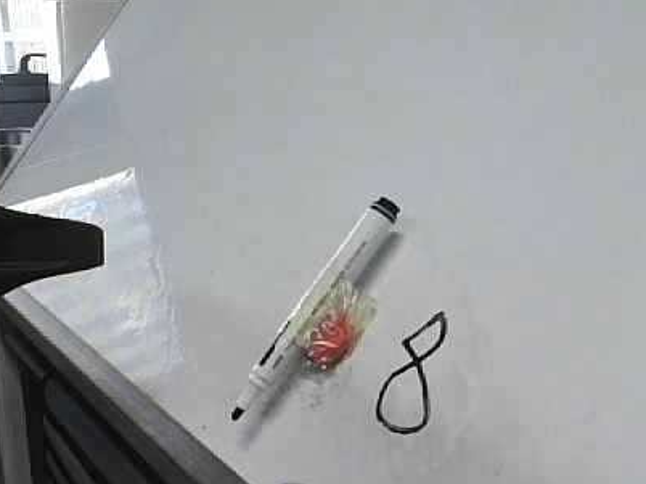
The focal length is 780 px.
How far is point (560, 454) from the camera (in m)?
0.298
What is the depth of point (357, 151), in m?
0.472
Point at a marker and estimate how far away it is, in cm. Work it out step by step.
Location: (355, 251)
Edges: (234, 418), (391, 202)
Size in the image = √((391 - 234)² + (418 - 202)²) = 267 px
Physical size ≈ 14.5 cm
Depth = focal length · physical size / size in the image = 780 · 14.5 / 267 = 42.4 cm
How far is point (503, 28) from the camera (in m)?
0.426
